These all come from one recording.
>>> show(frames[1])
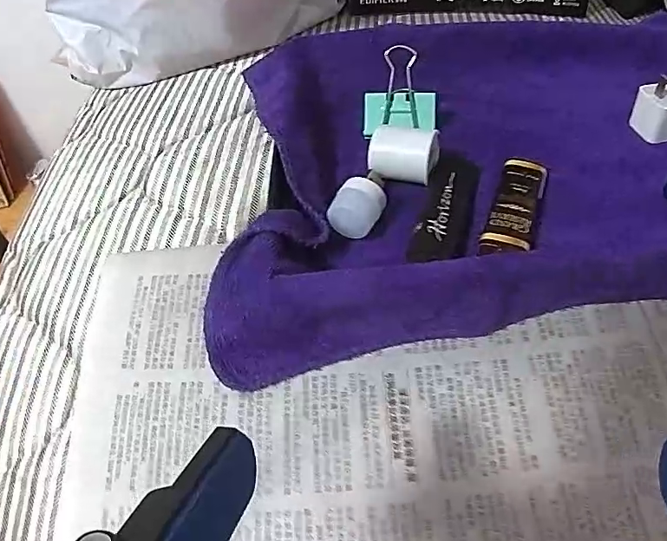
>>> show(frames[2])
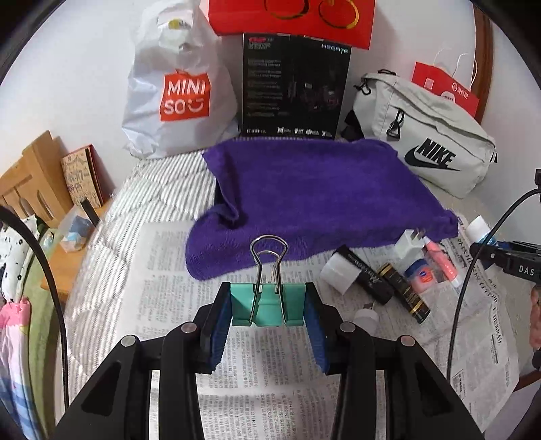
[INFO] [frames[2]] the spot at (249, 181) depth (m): 0.30
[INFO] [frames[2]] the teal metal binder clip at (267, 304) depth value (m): 0.11
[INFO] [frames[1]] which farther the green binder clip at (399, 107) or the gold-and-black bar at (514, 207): green binder clip
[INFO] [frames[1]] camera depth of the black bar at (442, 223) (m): 0.24
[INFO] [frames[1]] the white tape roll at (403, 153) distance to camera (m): 0.26
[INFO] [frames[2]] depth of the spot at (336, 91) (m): 0.33
